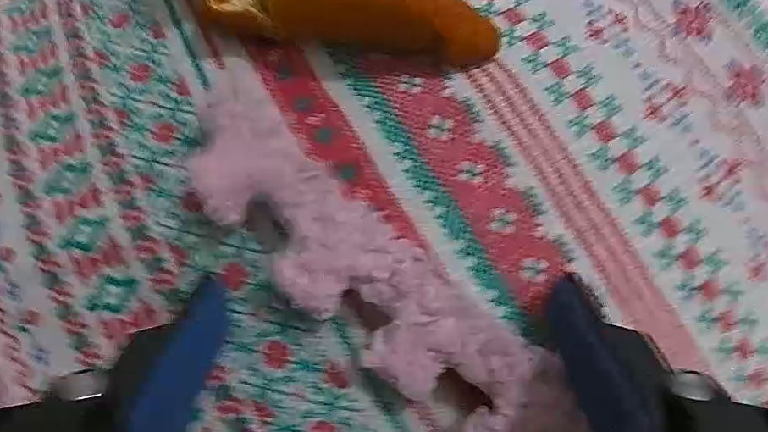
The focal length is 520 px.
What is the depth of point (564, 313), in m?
0.106
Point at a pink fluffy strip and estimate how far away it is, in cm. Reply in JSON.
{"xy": [338, 248], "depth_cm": 11.4}
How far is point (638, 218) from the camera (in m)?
0.134
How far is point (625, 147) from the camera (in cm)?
14.2
